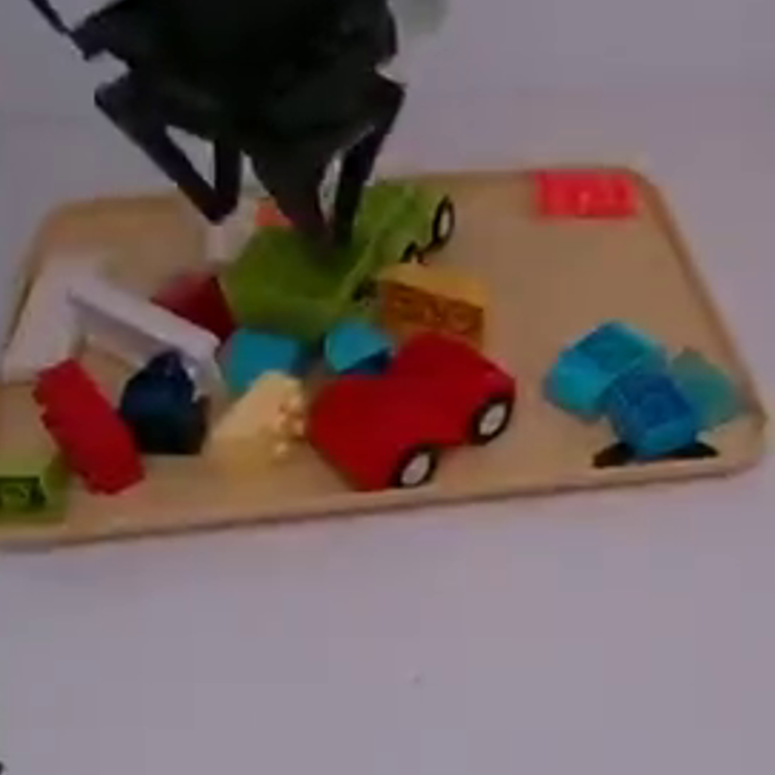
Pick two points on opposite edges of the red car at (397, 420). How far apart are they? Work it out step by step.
Real size: about 9.1 cm
Endpoints: (333, 461), (490, 362)
Size in the image = sqrt((490 - 333)^2 + (461 - 362)^2) = 186 px
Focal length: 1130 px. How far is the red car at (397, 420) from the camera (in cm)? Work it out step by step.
Distance = focal length * real size / size in the image = 1130 * 9.1 / 186 = 55.3 cm
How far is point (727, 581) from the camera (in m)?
0.49
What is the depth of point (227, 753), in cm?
41.8
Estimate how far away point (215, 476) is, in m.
0.52
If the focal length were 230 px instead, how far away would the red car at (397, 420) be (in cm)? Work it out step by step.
Distance = focal length * real size / size in the image = 230 * 9.1 / 186 = 11.3 cm
